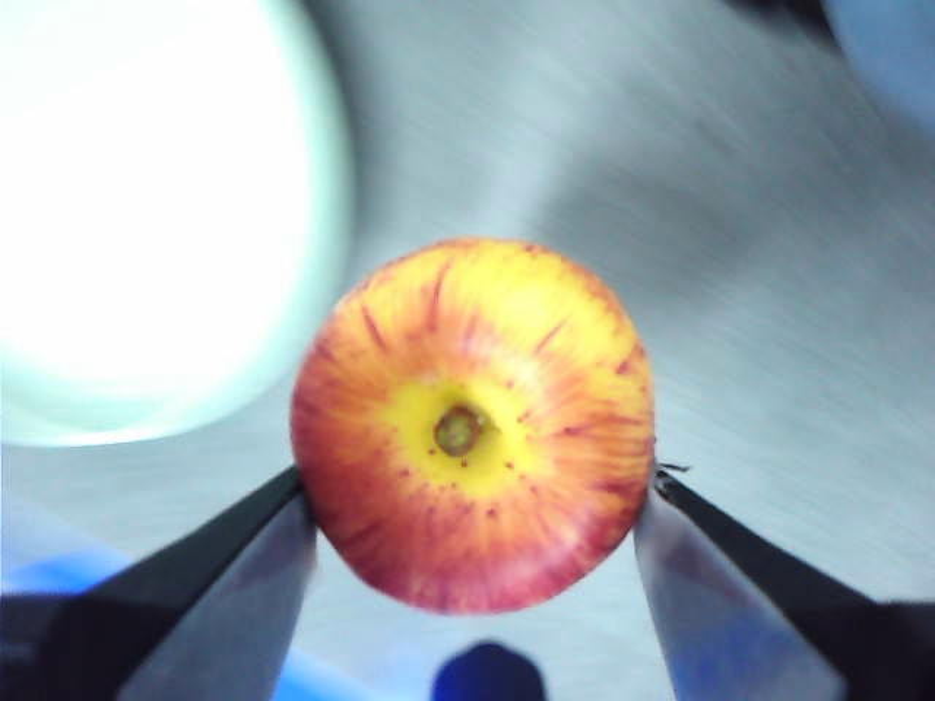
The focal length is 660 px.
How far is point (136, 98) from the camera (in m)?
0.231
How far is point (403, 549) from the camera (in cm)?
11.0
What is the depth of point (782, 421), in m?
0.235
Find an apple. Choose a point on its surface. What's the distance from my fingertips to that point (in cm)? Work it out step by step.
Where the fingertips would meet: at (478, 475), depth ≈ 13.4 cm
Apple: at (475, 437), depth ≈ 11.0 cm
Ahead = object depth - fingertip depth = 11.0 - 13.4 = -2.4 cm
Right of the fingertips ≈ 0.0 cm
Down from the fingertips ≈ -1.1 cm
Distance = sqrt(ahead^2 + right^2 + down^2) = sqrt((-2.4)^2 + 0.0^2 + (-1.1)^2) = 2.6 cm
